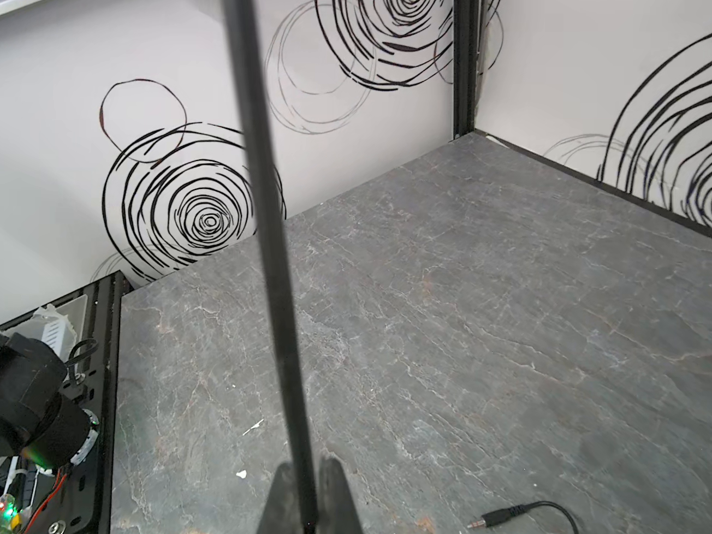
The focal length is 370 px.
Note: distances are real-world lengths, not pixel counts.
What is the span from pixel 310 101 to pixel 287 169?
0.389ft

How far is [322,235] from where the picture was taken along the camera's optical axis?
59.4 centimetres

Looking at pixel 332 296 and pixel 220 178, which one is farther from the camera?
pixel 220 178

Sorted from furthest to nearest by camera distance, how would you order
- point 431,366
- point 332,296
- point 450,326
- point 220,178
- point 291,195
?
point 291,195, point 220,178, point 332,296, point 450,326, point 431,366

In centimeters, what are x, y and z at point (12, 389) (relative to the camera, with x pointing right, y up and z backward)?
(-30.2, -10.1, -28.3)

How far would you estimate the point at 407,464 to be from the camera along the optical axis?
0.337 metres

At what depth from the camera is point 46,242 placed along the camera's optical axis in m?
0.539

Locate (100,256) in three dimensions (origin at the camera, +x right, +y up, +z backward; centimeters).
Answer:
(-45.4, 1.7, -59.2)

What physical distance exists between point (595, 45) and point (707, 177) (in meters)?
0.213

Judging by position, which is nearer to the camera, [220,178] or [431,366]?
[431,366]

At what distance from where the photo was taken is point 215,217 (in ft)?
2.151

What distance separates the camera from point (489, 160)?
661 millimetres

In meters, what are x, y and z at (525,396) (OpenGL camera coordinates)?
(0.155, -0.114, -0.368)

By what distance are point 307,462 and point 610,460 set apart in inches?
13.16

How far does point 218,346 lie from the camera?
463mm

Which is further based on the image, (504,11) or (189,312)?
(504,11)

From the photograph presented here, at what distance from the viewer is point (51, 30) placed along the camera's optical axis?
1.392 ft

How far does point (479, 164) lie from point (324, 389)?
458 mm

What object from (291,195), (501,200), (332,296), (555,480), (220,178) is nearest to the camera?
(555,480)

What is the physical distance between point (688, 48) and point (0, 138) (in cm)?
86.9

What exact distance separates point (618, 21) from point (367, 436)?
571 millimetres

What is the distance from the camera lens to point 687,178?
51.7 centimetres

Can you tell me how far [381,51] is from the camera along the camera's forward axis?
2.132ft
